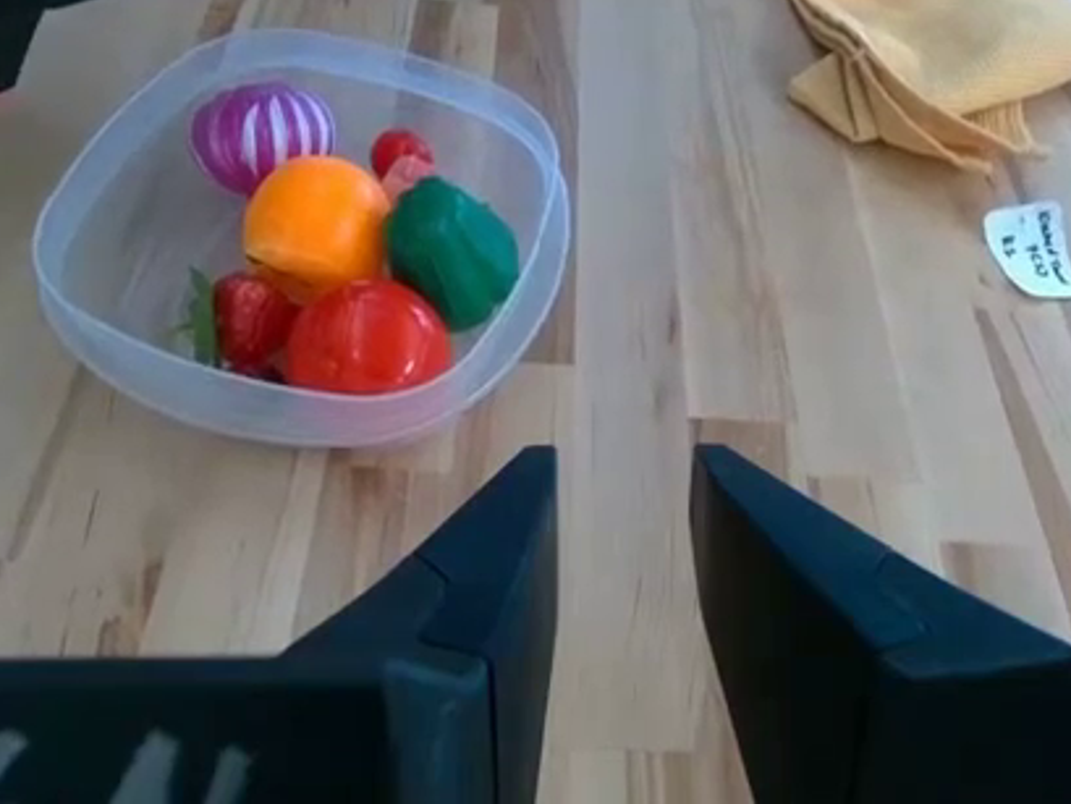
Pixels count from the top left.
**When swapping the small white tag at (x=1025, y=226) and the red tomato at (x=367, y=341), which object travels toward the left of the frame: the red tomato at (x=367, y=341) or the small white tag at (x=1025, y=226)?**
the small white tag

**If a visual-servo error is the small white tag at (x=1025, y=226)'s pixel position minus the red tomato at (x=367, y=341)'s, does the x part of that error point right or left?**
right

